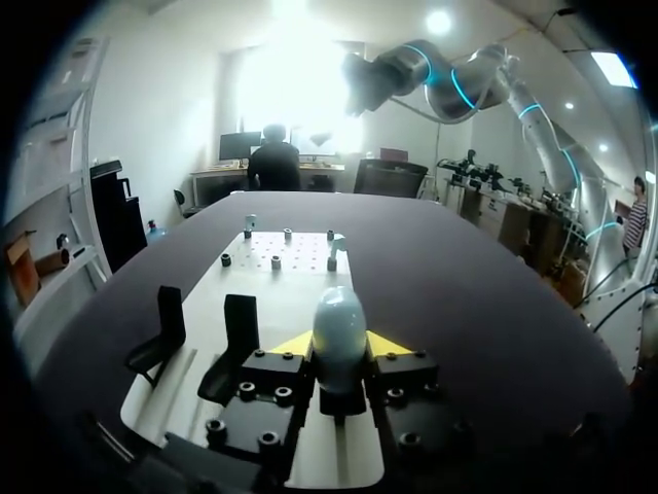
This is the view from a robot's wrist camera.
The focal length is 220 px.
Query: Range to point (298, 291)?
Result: It's roughly 0.191 m from the lens.
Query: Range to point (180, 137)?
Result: It's roughly 1.585 m from the lens.
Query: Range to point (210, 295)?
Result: It's roughly 0.171 m from the lens.
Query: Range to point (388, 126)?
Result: It's roughly 2.309 m from the lens.
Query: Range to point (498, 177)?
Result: It's roughly 1.483 m from the lens.
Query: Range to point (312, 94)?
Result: It's roughly 2.140 m from the lens.
